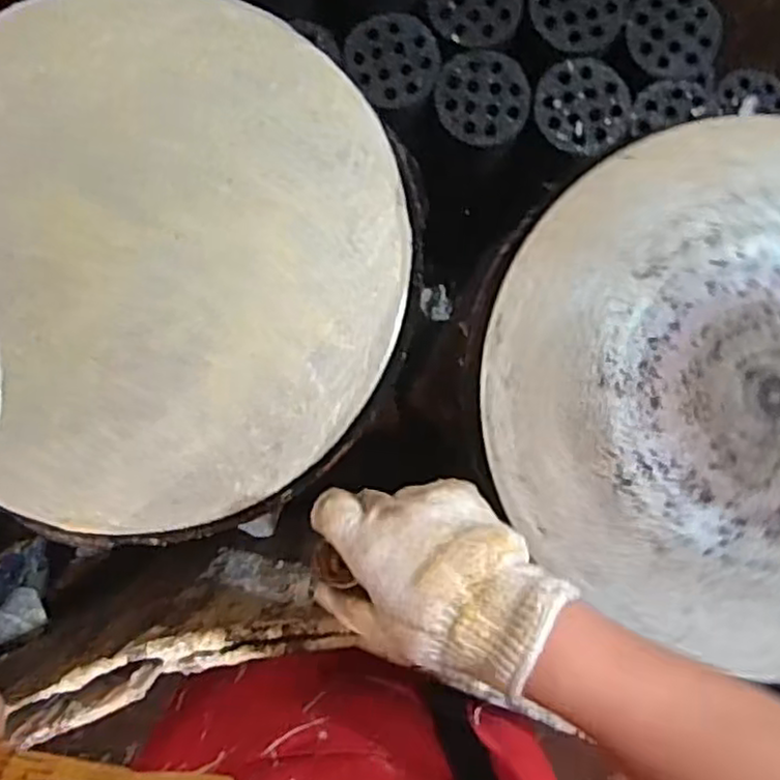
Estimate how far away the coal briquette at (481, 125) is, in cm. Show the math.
Opposite edges: (481, 50), (481, 181)
True size ≈ 14.2 cm
Size in pixels = 181 - 50 = 131 px
Focal length ≈ 720 px
Distance = focal length * true size / size in pixels = 720 * 14.2 / 131 = 78.0 cm
